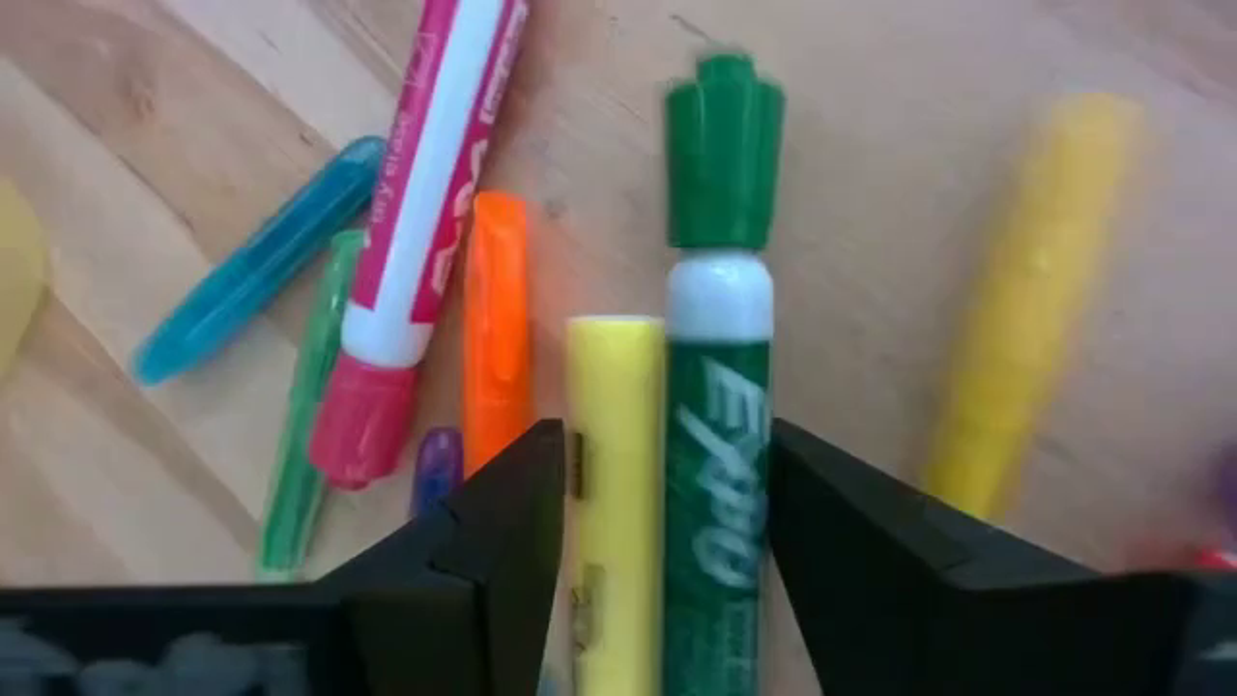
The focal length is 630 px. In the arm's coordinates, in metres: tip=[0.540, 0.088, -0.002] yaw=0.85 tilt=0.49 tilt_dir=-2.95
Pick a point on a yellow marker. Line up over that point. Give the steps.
Yellow marker: pixel (613, 495)
Where the gripper would land: (676, 452)
Offset right in the image ≈ -0.005 m
Offset up in the image ≈ -0.003 m
Image right, in the arm's axes = (cos(yaw), sin(yaw)) = (cos(0.85), sin(0.85)) = (0.660, 0.751)
Image up, in the arm's axes = (-sin(yaw), cos(yaw)) = (-0.751, 0.660)
Move = offset right × image right + offset up × image up = -0.005 × (0.660, 0.751) + (-0.003) × (-0.751, 0.660) = (-0.001, -0.006) m
New position = tip + move = (0.540, 0.088) + (-0.001, -0.006) = (0.539, 0.082) m
Distance to move = √((-0.001)² + (-0.006)²) = 0.006 m
Already lined up (within 0.02 m)? 0.006 < 0.02, so yes
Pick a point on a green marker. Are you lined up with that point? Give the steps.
Green marker: pixel (718, 368)
Where the gripper would land: (676, 452)
Offset right in the image ≈ 0.011 m
Offset up in the image ≈ 0.016 m
Image right, in the arm's axes = (cos(yaw), sin(yaw)) = (cos(0.85), sin(0.85)) = (0.660, 0.751)
Image up, in the arm's axes = (-sin(yaw), cos(yaw)) = (-0.751, 0.660)
Move = offset right × image right + offset up × image up = 0.011 × (0.660, 0.751) + 0.016 × (-0.751, 0.660) = (-0.005, 0.019) m
New position = tip + move = (0.540, 0.088) + (-0.005, 0.019) = (0.535, 0.107) m
Distance to move = √((-0.005)² + 0.019²) = 0.01965 m
Lined up (within 0.02 m)? 0.01965 < 0.02, so yes
